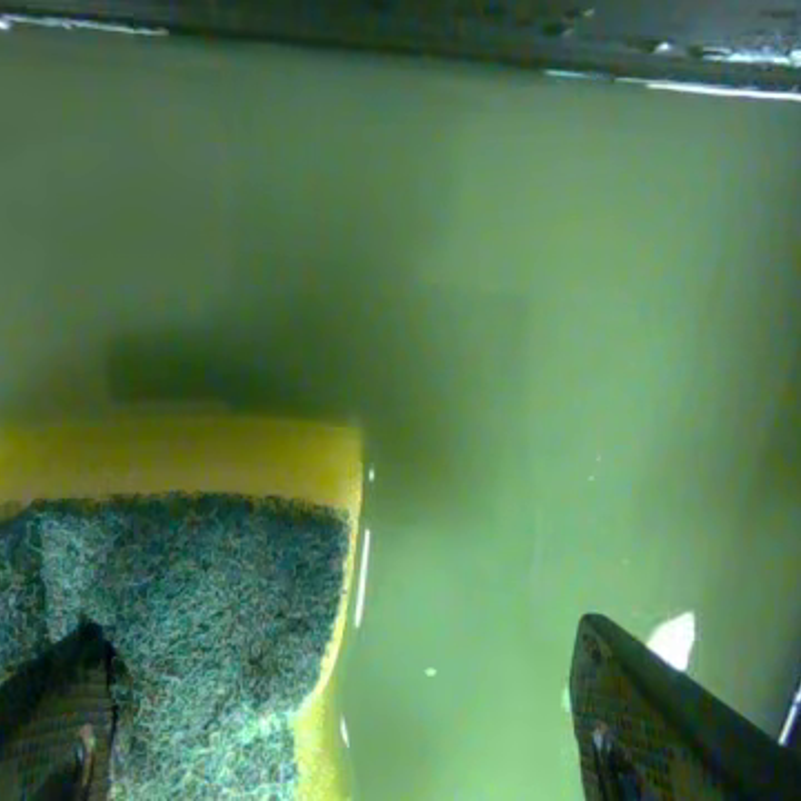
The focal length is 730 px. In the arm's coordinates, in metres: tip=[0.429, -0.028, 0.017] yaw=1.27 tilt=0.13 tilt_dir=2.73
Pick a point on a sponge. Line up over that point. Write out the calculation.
Sponge: at (159, 559)
Spot straight below the gripper: (342, 657)
Offset right in the image ~ -0.022 m
Offset up in the image ~ 0.017 m
Image right, in the arm's axes = (cos(yaw), sin(yaw)) = (cos(1.27), sin(1.27)) = (0.296, 0.955)
Image up, in the arm's axes = (-sin(yaw), cos(yaw)) = (-0.955, 0.296)
Move = offset right * image right + offset up * image up = -0.022 * (0.296, 0.955) + 0.017 * (-0.955, 0.296) = (-0.023, -0.016) m
New position = tip + move = (0.429, -0.028) + (-0.023, -0.016) = (0.406, -0.044) m
Distance to move = sqrt((-0.023)**2 + (-0.016)**2) = 0.028 m
Lined up before moving (within 0.02 m)? 0.028 >= 0.02, so no
